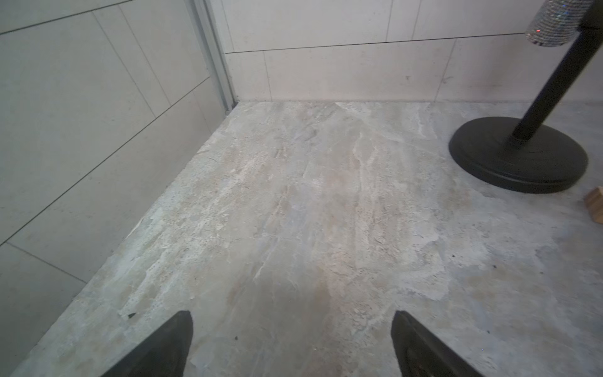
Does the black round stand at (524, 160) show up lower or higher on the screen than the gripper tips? higher
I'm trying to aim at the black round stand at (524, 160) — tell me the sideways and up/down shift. 237 millimetres right; 23 millimetres up
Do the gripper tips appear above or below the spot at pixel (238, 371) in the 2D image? above
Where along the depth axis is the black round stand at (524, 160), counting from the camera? about 215 millimetres
